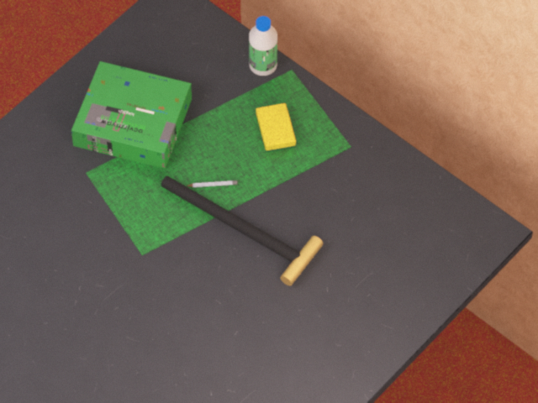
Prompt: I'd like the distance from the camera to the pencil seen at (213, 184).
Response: 4.25 meters.

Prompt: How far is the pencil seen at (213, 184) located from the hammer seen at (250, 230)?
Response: 0.14 meters.

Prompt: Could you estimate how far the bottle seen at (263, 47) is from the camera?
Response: 4.32 meters.

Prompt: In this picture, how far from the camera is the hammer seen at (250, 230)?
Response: 4.18 meters.

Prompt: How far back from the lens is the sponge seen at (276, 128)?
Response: 4.30 meters.

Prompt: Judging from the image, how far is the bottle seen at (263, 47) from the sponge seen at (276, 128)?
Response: 0.17 meters.

